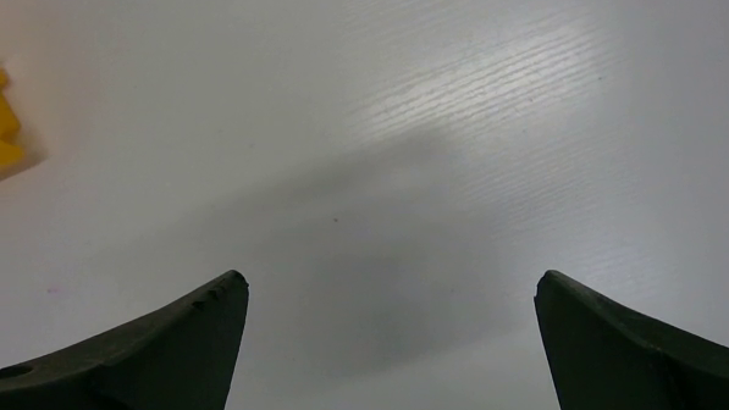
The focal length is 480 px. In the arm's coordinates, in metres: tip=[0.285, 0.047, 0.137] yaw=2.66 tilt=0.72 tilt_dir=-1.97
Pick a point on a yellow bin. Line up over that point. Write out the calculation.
Yellow bin: at (6, 136)
Where the gripper would land: (410, 216)
Error right in the image ≈ -0.245 m
Error up in the image ≈ 0.052 m
Image right, in the arm's axes = (cos(yaw), sin(yaw)) = (cos(2.66), sin(2.66)) = (-0.886, 0.463)
Image up, in the arm's axes = (-sin(yaw), cos(yaw)) = (-0.463, -0.886)
Move = error right × image right + error up × image up = -0.245 × (-0.886, 0.463) + 0.052 × (-0.463, -0.886) = (0.193, -0.160) m
New position = tip + move = (0.285, 0.047) + (0.193, -0.160) = (0.478, -0.113) m
Length of the move = √(0.193² + (-0.160)²) = 0.251 m
Lined up before moving (within 0.02 m)? 0.251 ≥ 0.02, so no
